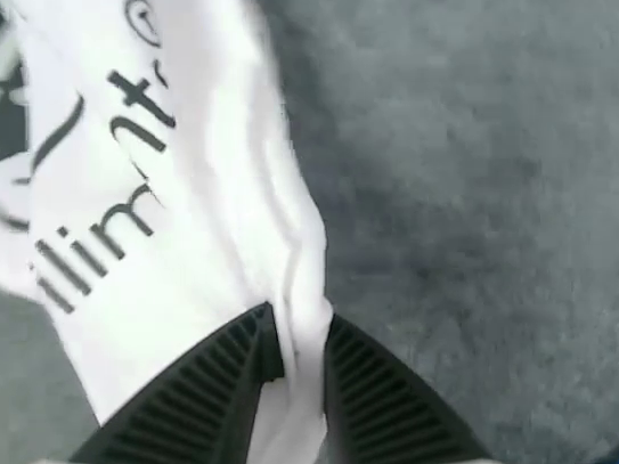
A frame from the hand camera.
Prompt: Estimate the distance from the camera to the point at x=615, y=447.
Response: 24.0 cm

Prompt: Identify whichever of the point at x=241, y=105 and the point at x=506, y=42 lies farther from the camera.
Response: The point at x=506, y=42

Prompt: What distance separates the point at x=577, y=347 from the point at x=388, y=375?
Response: 17.4 cm

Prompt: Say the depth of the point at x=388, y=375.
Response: 10.3 cm

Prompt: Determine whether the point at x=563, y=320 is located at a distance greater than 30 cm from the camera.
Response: Nope

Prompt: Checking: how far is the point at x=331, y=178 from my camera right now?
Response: 20.9 cm

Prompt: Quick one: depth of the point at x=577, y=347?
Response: 23.6 cm

